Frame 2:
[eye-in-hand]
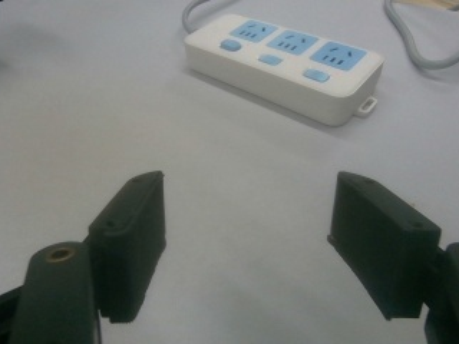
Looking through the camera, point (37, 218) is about 8.0 inches away.
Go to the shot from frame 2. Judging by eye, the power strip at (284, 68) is 9.7 inches from the camera.
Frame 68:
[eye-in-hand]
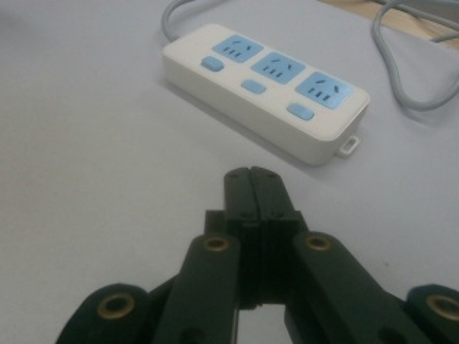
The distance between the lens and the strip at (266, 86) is 9.4 inches.
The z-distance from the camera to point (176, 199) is 8.2 inches.
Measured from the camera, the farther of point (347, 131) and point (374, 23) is point (374, 23).
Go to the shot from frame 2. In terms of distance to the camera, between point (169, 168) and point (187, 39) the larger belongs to point (187, 39).
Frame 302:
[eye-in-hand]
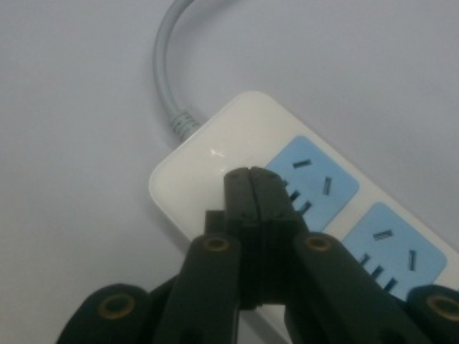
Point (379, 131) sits 6.8 inches from the camera.
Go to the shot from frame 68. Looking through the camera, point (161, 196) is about 8.2 inches away.
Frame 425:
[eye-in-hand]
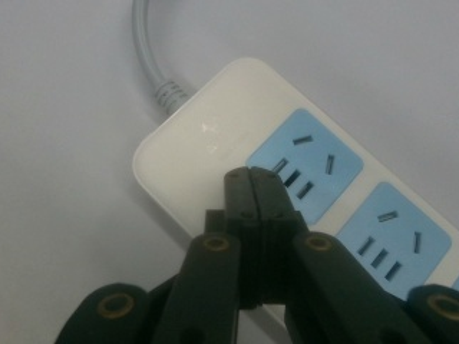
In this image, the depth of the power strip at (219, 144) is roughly 4.7 inches.
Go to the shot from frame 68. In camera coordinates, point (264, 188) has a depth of 4.0 inches.
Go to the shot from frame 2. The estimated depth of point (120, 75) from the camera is 12.3 inches.
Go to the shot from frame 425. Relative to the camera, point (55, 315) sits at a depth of 5.0 inches.
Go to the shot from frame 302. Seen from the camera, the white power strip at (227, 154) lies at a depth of 5.3 inches.
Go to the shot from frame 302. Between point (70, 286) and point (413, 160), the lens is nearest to point (70, 286).
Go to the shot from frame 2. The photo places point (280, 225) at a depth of 7.4 inches.
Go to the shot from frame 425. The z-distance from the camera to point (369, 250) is 4.5 inches.
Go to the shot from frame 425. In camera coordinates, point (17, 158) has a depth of 5.5 inches.
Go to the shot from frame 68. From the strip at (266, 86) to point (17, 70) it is 9.2 inches.
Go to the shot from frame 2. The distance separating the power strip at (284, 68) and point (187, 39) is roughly 4.0 inches.
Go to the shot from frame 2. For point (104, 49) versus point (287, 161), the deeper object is point (104, 49).
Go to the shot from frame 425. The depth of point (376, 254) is 4.5 inches.
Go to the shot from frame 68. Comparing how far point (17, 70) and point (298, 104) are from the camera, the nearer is point (298, 104).
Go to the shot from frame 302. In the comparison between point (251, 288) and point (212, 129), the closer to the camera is point (251, 288).
